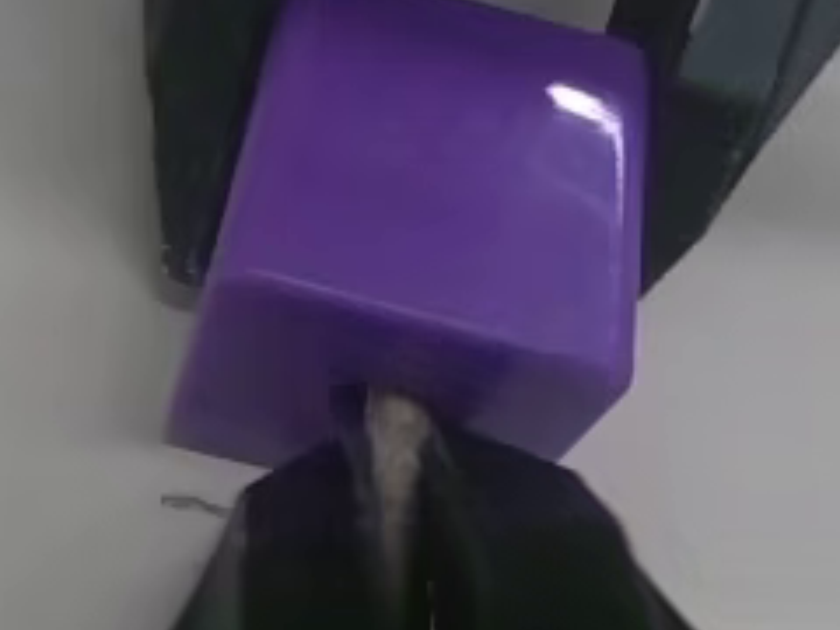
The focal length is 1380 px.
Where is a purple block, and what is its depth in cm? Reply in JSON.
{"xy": [432, 208], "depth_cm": 9.4}
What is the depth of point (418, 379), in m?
0.095
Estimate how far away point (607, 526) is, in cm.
7.9
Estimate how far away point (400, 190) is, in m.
0.094
